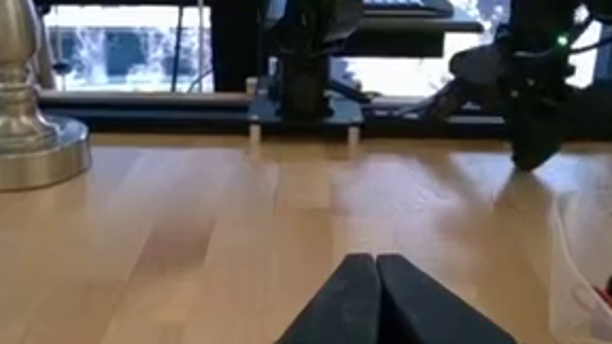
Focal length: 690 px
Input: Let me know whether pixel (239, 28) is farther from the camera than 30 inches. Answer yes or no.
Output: Yes.
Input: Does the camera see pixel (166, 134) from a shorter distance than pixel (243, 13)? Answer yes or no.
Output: Yes.
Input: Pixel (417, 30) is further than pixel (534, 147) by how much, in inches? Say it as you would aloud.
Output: Seventeen inches.
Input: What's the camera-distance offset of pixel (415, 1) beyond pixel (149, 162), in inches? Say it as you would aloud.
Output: Eighteen inches.
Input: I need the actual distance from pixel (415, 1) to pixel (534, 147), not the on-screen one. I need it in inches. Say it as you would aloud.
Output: Twenty-two inches.
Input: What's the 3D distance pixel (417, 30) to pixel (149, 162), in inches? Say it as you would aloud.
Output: Twenty-two inches.
